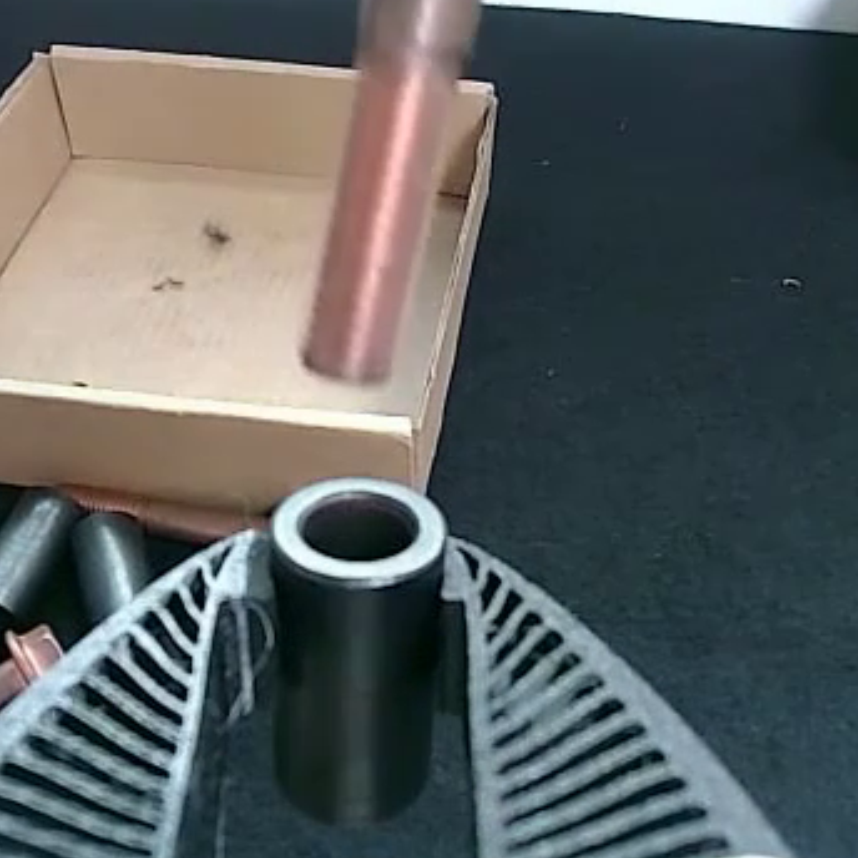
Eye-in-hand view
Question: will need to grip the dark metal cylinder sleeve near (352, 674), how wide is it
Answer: ~1.7 cm.

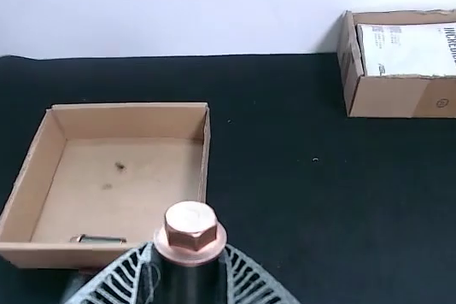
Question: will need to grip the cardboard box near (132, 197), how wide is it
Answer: ~16.5 cm.

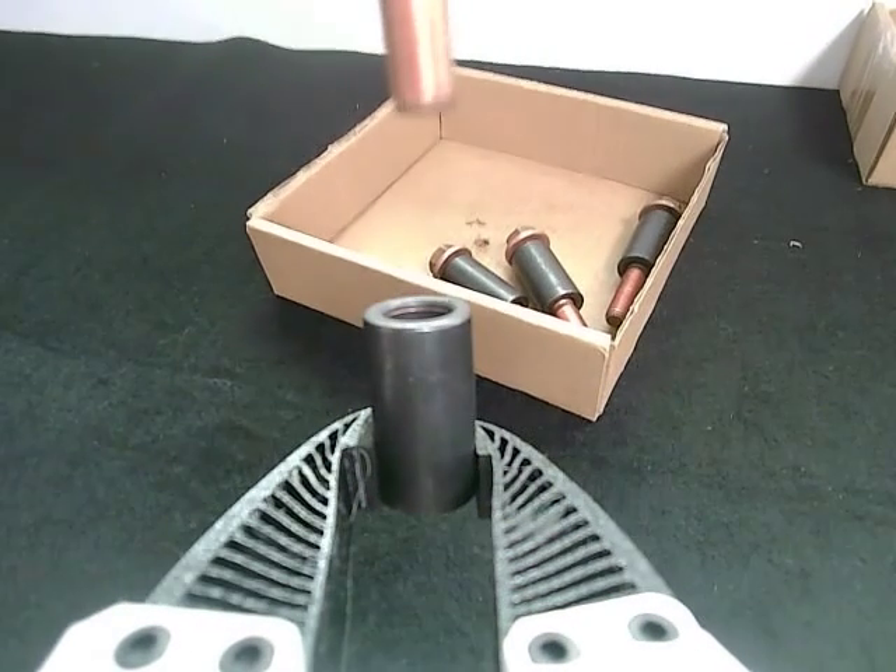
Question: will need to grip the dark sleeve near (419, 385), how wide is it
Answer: ~1.9 cm.

